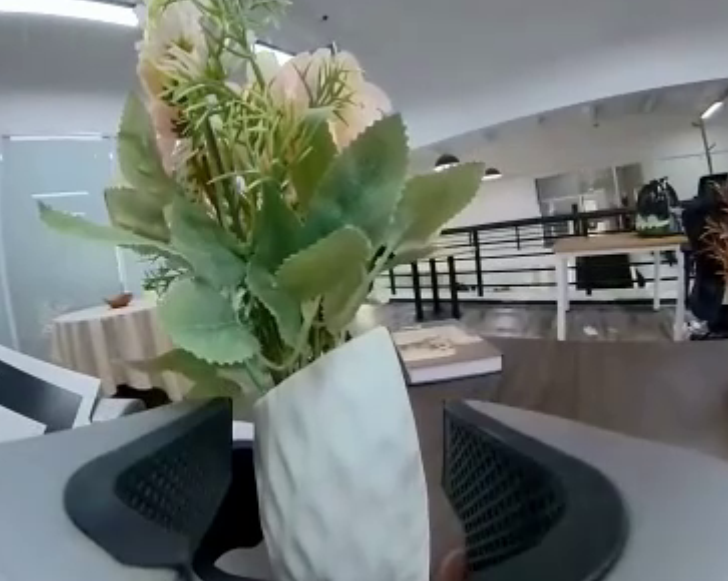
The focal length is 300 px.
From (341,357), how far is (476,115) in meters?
3.79

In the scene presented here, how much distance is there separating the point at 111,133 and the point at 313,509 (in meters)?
3.60

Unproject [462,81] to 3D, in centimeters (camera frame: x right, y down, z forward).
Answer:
(121.5, -241.5, 299.8)

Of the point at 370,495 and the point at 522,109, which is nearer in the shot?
the point at 370,495

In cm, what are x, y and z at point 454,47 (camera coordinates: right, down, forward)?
(116.1, -286.8, 290.1)

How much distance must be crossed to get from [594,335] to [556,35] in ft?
9.73

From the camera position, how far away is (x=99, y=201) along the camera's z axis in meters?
2.18

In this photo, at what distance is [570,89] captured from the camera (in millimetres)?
2374

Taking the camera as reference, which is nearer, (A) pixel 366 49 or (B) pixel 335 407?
(B) pixel 335 407

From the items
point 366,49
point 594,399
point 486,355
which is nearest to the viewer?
point 594,399

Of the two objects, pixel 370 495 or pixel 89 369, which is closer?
pixel 370 495

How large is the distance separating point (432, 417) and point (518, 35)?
3915 mm

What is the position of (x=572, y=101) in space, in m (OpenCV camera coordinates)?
(2.165, -1.822, 2.407)

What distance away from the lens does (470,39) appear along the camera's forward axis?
2.77m

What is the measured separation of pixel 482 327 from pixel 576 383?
8.377 feet

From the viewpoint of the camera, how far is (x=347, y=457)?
9.7 cm

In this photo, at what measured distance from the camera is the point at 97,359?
147.4 cm

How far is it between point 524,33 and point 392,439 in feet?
13.21

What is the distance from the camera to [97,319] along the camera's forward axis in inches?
58.04

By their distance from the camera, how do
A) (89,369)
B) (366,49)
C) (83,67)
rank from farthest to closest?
(366,49), (83,67), (89,369)

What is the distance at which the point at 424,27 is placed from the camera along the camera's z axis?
290.7 centimetres

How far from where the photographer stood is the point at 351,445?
0.319 ft

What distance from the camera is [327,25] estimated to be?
2.69 meters
